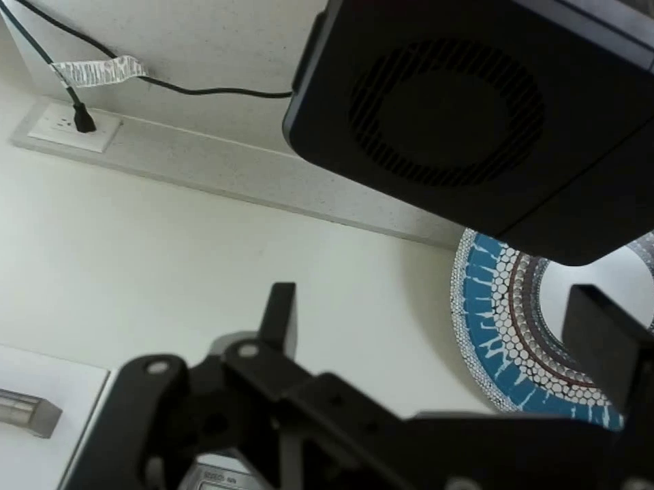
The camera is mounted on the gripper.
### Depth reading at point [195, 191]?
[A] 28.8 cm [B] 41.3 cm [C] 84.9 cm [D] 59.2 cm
C

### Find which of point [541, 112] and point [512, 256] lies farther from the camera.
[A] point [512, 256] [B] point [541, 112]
A

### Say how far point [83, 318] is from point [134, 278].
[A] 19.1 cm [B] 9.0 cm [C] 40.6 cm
B

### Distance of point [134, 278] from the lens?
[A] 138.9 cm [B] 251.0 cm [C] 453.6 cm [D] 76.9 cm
D

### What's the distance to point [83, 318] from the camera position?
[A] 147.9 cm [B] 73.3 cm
B

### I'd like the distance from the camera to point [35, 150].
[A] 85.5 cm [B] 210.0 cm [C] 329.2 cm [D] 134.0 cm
A

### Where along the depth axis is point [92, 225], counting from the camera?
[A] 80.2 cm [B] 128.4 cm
A

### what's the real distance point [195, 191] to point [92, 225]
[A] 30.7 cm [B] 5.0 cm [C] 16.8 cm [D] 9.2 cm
C

